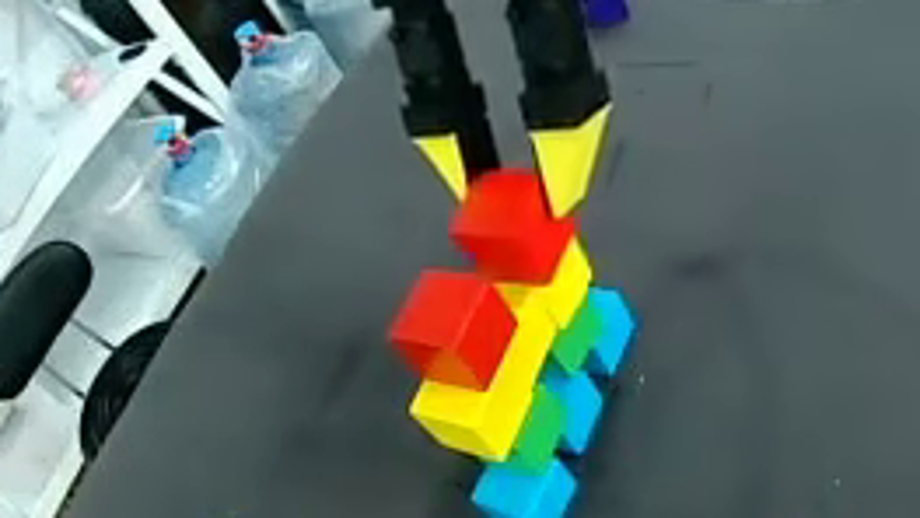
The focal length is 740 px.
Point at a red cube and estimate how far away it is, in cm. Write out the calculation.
Position in the image: (456, 323)
Endpoints: (428, 379), (478, 279)
Span in the image = sqrt((478 - 428)^2 + (379 - 279)^2) = 112 px
True span: about 4.0 cm
Depth = focal length * true span / span in the image = 740 * 4.0 / 112 = 26.4 cm
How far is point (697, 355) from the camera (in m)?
0.339
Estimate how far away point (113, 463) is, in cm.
44.8
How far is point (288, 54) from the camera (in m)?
1.611
